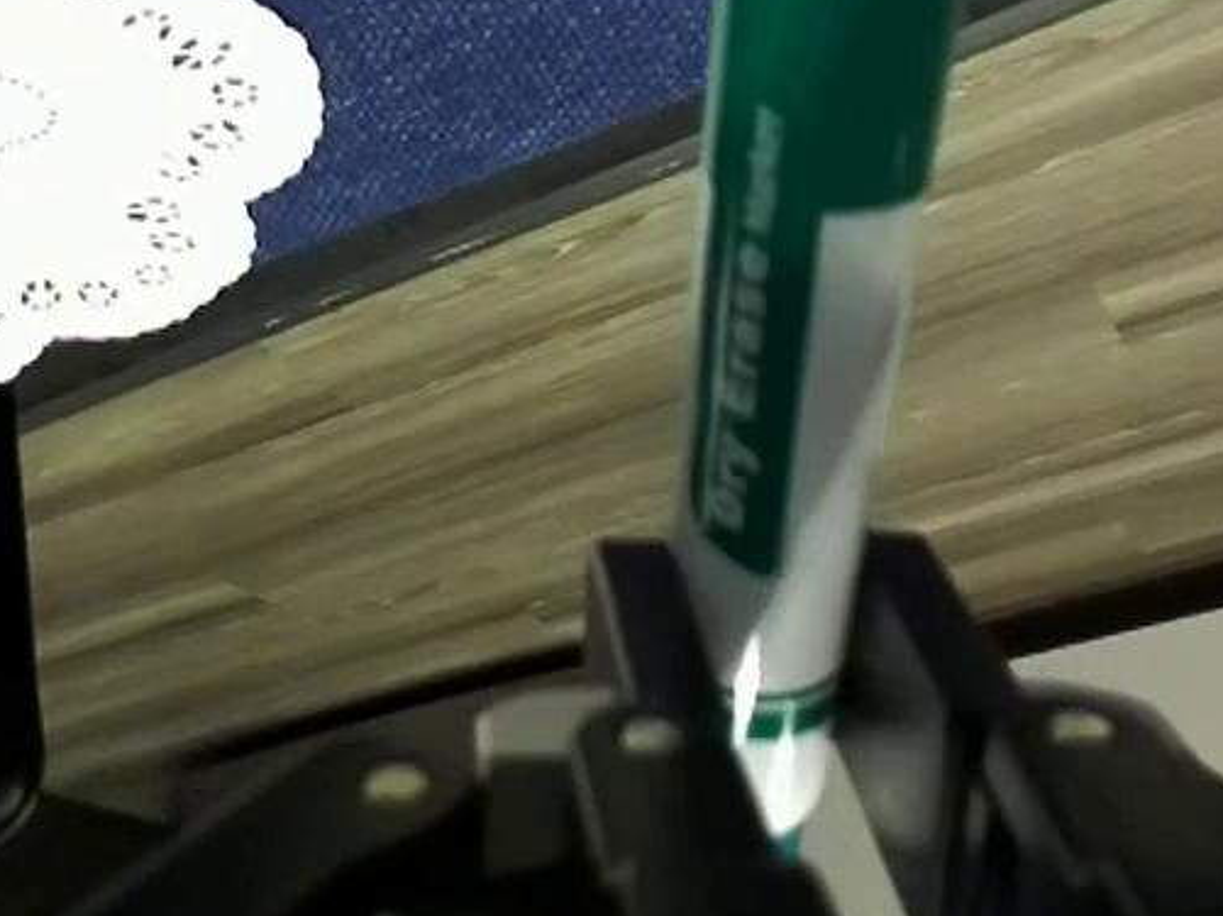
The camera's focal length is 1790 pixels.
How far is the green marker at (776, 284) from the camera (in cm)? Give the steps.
Physical span ≈ 1.6 cm
Edges: (696, 274), (909, 302)
Apparent span = √((909 − 696)² + (302 − 274)²) = 215 px
Depth = focal length × physical span ÷ apparent span = 1790 × 1.6 ÷ 215 = 13.3 cm
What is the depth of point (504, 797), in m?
0.13
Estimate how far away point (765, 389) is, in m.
0.14
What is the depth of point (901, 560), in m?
0.16
